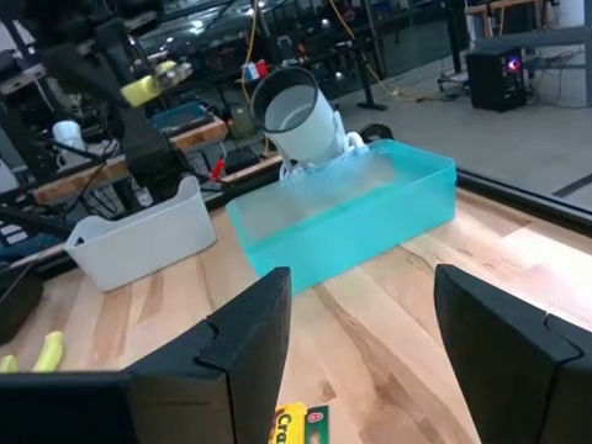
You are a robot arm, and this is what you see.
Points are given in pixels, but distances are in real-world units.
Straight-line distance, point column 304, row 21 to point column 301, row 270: 160.8 in.
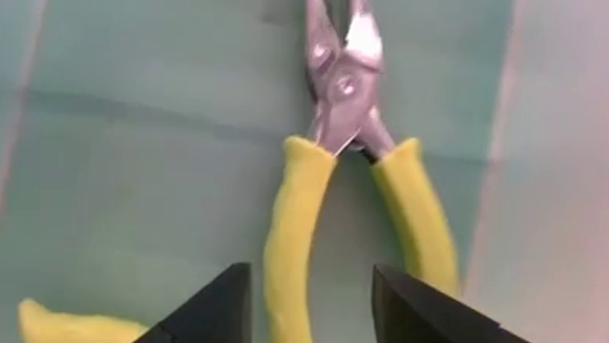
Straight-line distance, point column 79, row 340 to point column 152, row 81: 3.6 in.
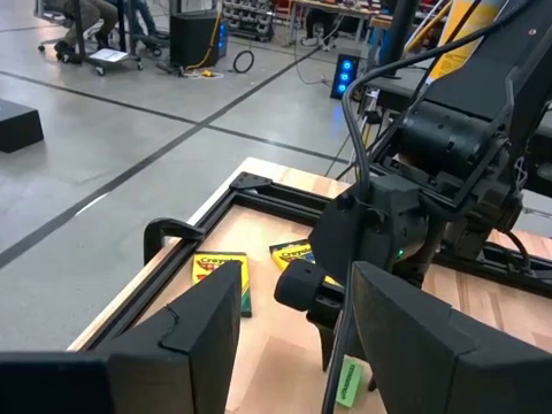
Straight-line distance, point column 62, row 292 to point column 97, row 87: 100.5 in.
